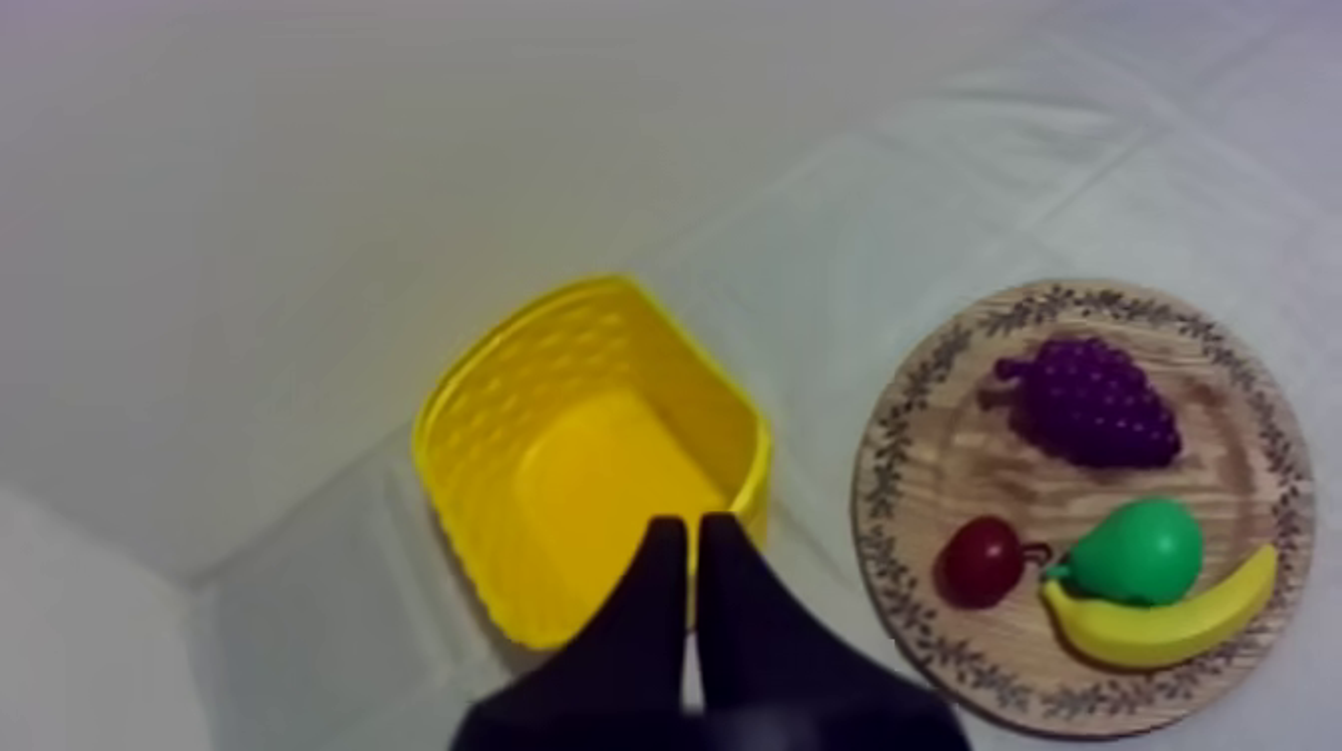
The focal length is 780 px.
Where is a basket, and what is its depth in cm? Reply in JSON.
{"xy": [580, 462], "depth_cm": 58.1}
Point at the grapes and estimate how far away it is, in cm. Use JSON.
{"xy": [1095, 400], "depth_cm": 43.1}
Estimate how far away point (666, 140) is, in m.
0.615
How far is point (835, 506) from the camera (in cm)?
50.7
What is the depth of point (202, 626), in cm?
61.3
